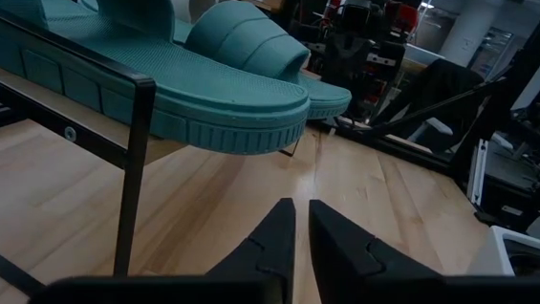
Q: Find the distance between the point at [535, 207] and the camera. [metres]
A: About 0.738m.
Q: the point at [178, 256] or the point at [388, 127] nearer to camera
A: The point at [178, 256].
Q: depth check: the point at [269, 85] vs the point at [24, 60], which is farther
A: The point at [269, 85].
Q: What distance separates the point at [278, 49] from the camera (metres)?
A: About 0.256m.
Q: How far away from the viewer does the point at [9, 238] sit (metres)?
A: About 0.252m.
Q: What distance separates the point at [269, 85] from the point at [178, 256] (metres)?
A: About 0.180m.
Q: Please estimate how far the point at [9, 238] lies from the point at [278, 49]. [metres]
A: About 0.271m.
